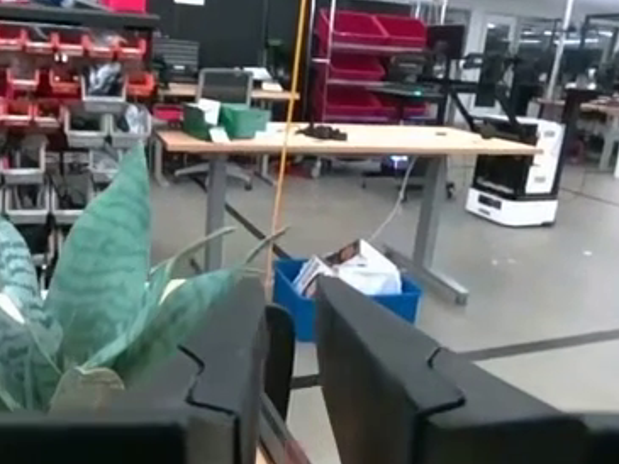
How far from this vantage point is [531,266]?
3.39 m

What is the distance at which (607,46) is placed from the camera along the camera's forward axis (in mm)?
5473

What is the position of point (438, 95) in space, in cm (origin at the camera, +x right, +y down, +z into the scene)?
(99.0, -107.3, 441.7)

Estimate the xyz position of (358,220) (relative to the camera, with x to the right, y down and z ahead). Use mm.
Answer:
(311, -77, 3735)

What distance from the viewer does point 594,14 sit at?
5.41 meters

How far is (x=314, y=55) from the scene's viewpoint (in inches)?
182.31

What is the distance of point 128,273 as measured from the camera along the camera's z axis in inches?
11.21

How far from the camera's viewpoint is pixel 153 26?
6.272 ft

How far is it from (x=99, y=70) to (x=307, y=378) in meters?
1.33

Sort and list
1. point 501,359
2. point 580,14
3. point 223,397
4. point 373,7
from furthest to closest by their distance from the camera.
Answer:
1. point 580,14
2. point 373,7
3. point 501,359
4. point 223,397

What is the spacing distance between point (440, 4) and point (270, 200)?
270.1 centimetres

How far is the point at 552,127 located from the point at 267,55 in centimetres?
228.2

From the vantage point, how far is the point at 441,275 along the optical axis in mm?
2934

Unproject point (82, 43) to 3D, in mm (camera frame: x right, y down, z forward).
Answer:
(-791, -659, 1789)

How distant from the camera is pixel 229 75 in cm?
401.0

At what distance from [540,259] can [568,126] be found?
106.6 centimetres

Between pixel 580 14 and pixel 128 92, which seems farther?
pixel 580 14

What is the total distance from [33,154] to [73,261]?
70.35 inches

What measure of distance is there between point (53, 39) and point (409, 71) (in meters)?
3.32

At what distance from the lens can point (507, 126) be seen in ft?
12.61

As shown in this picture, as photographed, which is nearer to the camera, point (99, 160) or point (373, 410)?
point (373, 410)

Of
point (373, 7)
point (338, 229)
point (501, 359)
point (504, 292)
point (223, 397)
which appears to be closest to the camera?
point (223, 397)

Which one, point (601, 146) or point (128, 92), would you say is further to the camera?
point (601, 146)
